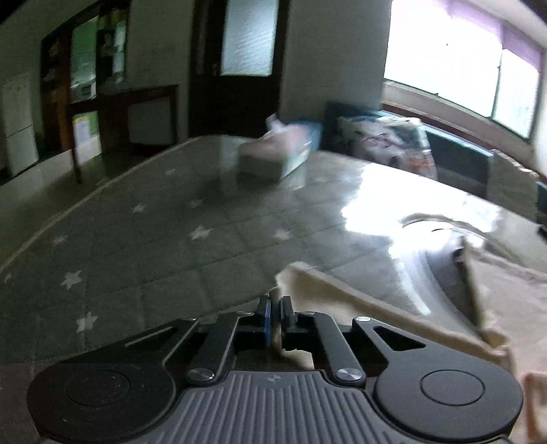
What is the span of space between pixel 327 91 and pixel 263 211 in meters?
1.793

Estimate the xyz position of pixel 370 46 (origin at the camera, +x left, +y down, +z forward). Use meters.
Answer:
(-0.699, -1.432, 1.371)

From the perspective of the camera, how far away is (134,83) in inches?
75.05

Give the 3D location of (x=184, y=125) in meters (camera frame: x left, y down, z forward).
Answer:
(0.859, -1.076, 2.103)

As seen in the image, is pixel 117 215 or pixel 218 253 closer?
pixel 218 253

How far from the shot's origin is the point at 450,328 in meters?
0.186

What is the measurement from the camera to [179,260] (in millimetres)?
225

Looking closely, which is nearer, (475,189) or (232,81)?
(475,189)

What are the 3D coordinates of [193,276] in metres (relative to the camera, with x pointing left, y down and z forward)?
(0.071, 0.032, 0.210)

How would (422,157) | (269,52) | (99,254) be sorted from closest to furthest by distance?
(99,254), (422,157), (269,52)

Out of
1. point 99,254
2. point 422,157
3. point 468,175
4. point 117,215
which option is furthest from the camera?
point 468,175

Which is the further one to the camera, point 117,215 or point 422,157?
point 422,157

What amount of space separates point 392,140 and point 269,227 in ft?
4.775

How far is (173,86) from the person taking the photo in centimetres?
185.7

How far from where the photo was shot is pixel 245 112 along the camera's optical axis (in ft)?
6.759

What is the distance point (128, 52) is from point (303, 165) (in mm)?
2695

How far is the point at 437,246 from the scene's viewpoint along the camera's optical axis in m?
0.296

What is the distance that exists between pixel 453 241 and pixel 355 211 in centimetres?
16.2

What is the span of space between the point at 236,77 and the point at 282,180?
209.8 centimetres

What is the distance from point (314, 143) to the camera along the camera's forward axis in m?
1.325

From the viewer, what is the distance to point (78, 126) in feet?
9.224

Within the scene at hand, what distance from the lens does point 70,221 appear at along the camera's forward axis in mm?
253

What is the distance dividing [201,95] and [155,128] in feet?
1.898
